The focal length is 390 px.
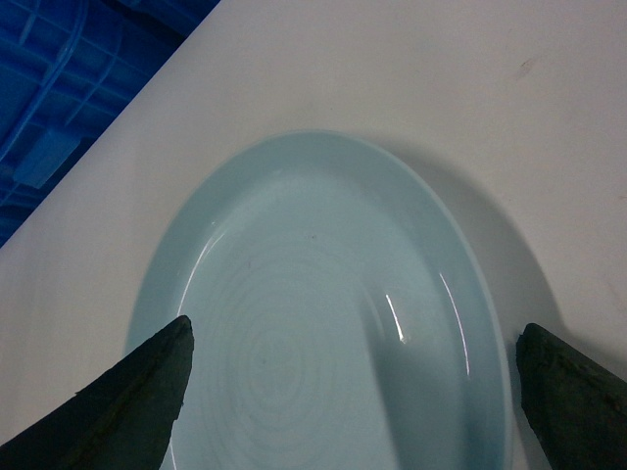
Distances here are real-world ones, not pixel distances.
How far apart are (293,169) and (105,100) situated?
25.8cm

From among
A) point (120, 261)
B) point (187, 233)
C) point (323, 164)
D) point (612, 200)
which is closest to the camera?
point (612, 200)

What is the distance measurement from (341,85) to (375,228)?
0.07 meters

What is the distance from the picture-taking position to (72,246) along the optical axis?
1.127 feet

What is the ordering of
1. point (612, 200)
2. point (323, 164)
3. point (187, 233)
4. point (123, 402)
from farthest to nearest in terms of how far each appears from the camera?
point (187, 233), point (323, 164), point (612, 200), point (123, 402)

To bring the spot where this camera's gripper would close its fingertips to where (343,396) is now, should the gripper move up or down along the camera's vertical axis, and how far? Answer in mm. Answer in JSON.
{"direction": "down", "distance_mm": 28}

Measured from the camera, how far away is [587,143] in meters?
0.11

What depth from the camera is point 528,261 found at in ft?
0.35

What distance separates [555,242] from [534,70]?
2.14 inches

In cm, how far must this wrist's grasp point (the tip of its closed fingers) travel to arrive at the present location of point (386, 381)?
3.2

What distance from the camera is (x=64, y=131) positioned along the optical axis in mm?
352

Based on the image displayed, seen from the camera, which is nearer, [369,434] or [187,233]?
[369,434]

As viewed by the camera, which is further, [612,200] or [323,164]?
[323,164]

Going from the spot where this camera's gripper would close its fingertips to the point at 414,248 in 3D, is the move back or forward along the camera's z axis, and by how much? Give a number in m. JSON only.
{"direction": "forward", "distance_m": 0.026}

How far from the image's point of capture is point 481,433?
101 mm

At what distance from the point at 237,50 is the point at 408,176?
6.38 inches

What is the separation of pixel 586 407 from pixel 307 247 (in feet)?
0.34

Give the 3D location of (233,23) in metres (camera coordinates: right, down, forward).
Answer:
(-0.055, -0.140, 0.247)

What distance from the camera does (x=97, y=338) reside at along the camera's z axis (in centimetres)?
26.9

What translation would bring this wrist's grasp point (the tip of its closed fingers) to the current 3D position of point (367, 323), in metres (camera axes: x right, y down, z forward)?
(0.007, 0.004, 0.030)

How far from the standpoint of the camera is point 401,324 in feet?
0.41

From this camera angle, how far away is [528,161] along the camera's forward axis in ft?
0.37

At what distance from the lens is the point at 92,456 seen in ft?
0.20

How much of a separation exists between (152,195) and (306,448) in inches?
7.80

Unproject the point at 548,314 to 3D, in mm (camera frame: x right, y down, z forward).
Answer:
(59, 19, 102)

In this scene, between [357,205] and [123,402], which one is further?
[357,205]

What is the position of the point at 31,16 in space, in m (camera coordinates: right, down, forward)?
(-0.199, -0.157, 0.271)
